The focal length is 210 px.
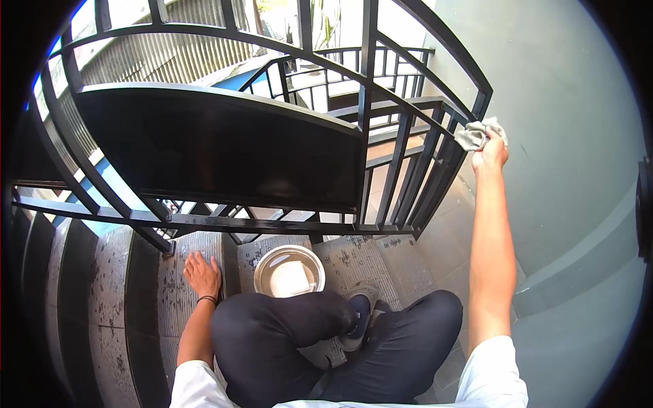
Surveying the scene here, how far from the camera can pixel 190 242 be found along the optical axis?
2.032 feet

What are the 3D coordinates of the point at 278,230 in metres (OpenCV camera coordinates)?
(-0.210, 0.079, 0.795)

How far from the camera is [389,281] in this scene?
859 mm

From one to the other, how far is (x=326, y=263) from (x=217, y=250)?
0.49 meters

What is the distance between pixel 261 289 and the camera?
0.63m

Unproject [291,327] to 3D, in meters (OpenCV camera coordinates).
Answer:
(-0.071, 0.206, 0.320)

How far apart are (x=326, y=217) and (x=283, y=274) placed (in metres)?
0.74

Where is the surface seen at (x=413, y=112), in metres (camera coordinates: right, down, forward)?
(0.199, -0.240, 0.449)

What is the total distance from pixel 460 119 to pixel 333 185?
522 mm

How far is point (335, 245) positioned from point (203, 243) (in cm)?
58.6

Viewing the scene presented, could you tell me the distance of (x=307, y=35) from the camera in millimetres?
253

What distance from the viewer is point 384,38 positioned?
281 millimetres

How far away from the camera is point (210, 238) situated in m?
0.63

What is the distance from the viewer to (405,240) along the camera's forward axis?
1.16 m

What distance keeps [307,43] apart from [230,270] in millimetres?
677

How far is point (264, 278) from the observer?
0.66 meters

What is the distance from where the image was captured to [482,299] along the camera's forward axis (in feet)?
0.85
